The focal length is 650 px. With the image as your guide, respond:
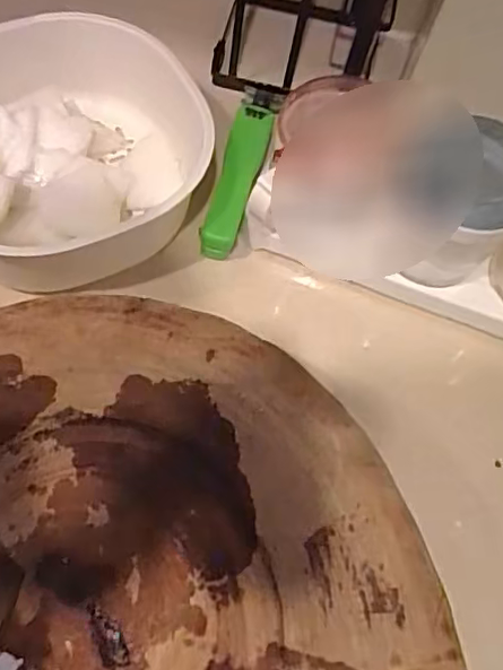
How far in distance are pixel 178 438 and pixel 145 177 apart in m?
0.24

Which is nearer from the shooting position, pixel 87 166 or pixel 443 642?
pixel 443 642

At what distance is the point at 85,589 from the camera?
0.31 metres

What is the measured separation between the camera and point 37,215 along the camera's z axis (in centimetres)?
46.5

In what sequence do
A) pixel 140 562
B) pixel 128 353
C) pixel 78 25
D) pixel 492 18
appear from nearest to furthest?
1. pixel 140 562
2. pixel 128 353
3. pixel 492 18
4. pixel 78 25

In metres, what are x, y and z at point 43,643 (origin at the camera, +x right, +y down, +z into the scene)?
(-0.094, 0.138, 0.297)

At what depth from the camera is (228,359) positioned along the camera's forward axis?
1.209ft

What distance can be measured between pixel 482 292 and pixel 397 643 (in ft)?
0.85

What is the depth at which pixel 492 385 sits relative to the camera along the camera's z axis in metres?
0.48

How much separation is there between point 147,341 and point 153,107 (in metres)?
0.23

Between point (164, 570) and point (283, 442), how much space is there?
0.09 m

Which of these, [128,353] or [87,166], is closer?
[128,353]

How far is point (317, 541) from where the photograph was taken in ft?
1.09

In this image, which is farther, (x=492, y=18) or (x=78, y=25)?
(x=78, y=25)

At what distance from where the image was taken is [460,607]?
16.37 inches

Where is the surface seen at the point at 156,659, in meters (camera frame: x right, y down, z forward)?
(-0.044, 0.144, 0.301)

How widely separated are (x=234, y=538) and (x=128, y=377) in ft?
0.33

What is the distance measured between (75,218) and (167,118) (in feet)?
0.36

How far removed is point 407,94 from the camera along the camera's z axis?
0.45 meters

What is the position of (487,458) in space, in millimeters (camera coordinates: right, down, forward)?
(153, 79, 454)

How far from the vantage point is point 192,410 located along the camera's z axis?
354mm

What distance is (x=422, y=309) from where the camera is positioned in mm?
488

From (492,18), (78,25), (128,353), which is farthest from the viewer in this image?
(78,25)
